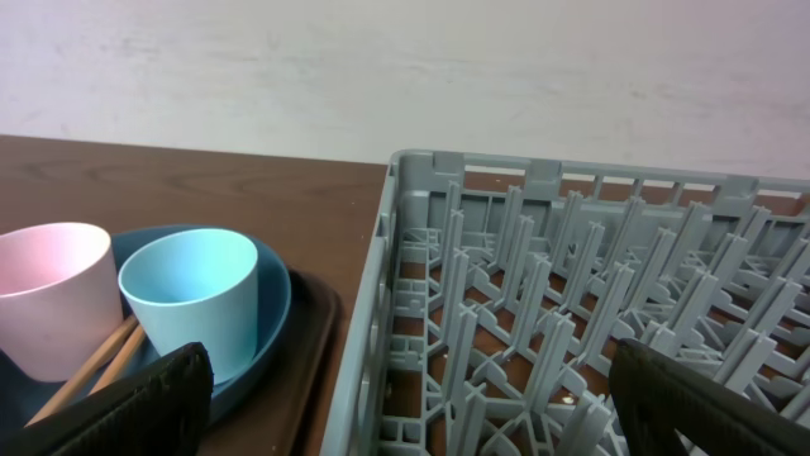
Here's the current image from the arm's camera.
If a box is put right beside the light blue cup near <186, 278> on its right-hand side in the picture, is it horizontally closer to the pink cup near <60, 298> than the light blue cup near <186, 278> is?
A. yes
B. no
B. no
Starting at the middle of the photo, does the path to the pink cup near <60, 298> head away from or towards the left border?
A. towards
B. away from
A. towards
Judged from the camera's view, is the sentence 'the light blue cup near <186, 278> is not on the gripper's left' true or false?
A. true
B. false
B. false
